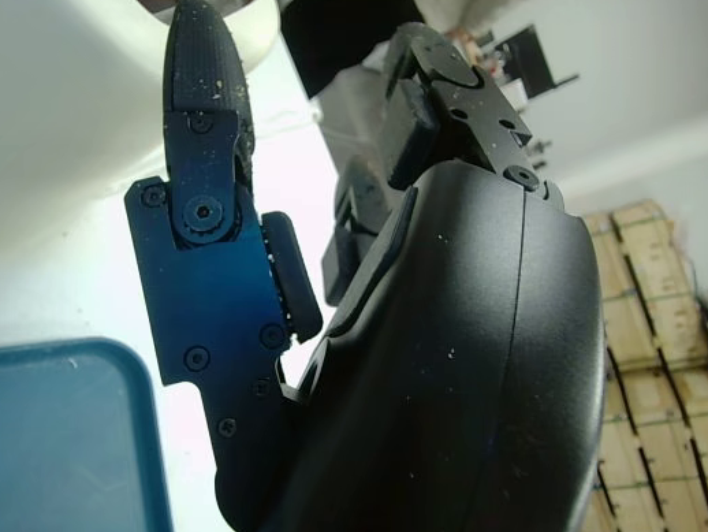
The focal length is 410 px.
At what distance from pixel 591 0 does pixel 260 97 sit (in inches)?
150.74

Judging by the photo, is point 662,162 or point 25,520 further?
point 662,162

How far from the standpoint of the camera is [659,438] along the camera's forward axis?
2.912 m

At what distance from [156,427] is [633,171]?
3.704m

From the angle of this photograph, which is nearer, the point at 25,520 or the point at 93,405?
the point at 25,520

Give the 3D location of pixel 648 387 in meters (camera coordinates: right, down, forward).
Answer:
(1.950, 0.808, 2.954)

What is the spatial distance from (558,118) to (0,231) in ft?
12.626

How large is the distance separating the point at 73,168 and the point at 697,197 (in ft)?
12.555

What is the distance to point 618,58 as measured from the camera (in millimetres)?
3235

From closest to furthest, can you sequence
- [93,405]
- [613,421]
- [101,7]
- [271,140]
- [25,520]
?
[101,7] < [25,520] < [93,405] < [271,140] < [613,421]

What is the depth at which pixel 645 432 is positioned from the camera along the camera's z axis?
294.0 centimetres

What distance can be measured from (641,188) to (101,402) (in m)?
3.731

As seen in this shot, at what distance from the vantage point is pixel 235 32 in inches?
5.70

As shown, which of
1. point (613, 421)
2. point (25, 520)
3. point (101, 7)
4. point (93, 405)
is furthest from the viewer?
point (613, 421)

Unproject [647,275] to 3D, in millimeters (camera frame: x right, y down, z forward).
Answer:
(1990, 63, 3021)

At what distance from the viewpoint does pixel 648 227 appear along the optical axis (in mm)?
3040

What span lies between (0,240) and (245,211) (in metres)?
0.182

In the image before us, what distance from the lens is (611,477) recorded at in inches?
118.45

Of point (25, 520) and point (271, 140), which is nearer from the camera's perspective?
point (25, 520)

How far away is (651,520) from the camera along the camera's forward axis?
2930 mm

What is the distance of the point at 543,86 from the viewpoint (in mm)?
3294

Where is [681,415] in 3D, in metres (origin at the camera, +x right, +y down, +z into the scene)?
(2.120, 0.968, 2.891)

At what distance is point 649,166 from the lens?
10.315ft
